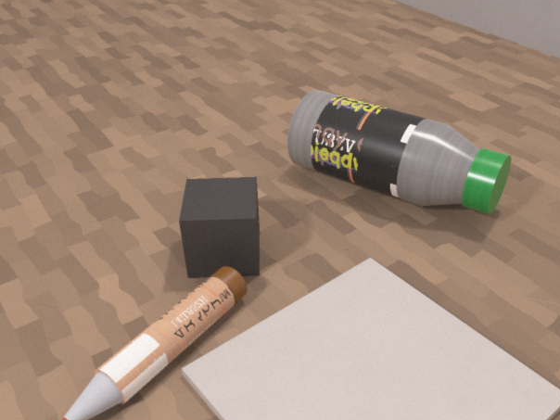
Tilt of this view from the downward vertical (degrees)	54°
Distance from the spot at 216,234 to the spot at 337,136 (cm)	9 cm
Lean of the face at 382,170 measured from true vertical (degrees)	6°
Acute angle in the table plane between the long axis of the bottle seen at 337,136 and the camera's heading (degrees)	55°
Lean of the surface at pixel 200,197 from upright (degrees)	90°
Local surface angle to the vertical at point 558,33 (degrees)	0°
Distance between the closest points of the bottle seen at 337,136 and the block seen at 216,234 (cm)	5 cm
